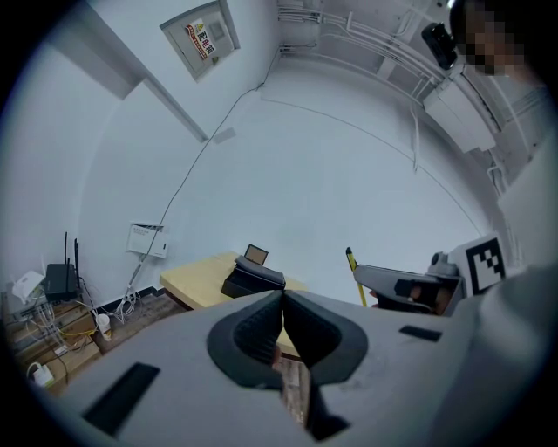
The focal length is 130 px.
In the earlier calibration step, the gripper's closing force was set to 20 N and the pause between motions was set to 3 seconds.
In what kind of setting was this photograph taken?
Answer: It was taken in an indoor room with white walls and exposed pipes along the ceiling.
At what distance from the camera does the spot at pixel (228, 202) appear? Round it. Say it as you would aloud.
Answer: ninety-seven centimetres
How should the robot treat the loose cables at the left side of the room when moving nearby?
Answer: Avoid snagging or pulling them.
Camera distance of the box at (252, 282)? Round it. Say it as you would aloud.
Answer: fifty-six centimetres
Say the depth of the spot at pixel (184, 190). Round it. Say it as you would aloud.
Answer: ninety-five centimetres
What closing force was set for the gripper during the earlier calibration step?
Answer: 20 N
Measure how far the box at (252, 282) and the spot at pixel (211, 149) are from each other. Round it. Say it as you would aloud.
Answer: one hundred fourteen centimetres
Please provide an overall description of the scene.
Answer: A wide-angle view shows dark gripper fingers in the foreground, with a light wooden table holding a dark object beyond them. Another gripper-like device with a black-and-white square marker is at the right, near a slender yellow and black object. Electronic equipment and tangled cables are at the left, against white walls.
